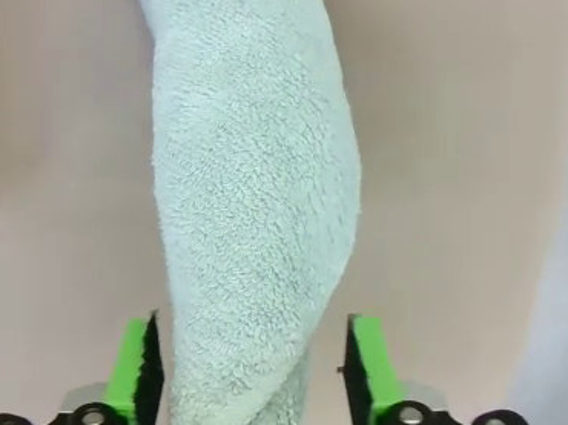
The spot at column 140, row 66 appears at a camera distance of 27.5 cm.
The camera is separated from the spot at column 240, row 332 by 11.4 cm.
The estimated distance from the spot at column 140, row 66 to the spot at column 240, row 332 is 20.0 cm.
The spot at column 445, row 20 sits 26.7 cm from the camera.
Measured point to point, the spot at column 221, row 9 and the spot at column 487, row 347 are 27.5 cm apart.
